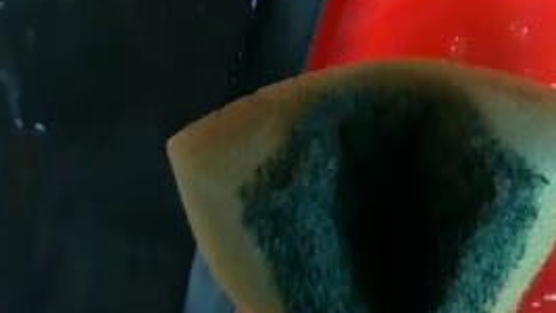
How far away from the viewer does point (492, 94) sit, in cm?
The depth of point (492, 94) is 8.6 cm.

Figure out whether point (90, 215) or the yellow sponge at (392, 203) is nearer the camera.
Out of the yellow sponge at (392, 203) and point (90, 215), closest to the camera is the yellow sponge at (392, 203).

For this image, determine the depth of point (232, 63). Measure in cm.
The camera is separated from point (232, 63) by 20.1 cm.

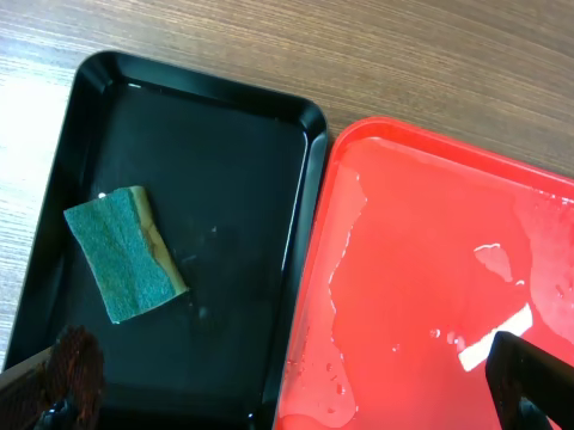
How far away from the viewer does the red tray at (486, 287) sit, in cm?
The depth of the red tray at (486, 287) is 35.6 cm.

Figure out whether point (526, 29) or point (318, 338) is nearer the camera.
Out of point (318, 338) and point (526, 29), closest to the camera is point (318, 338).

For this image, determine the depth of point (441, 185). Measure in cm.
The camera is separated from point (441, 185) by 35.4 cm.

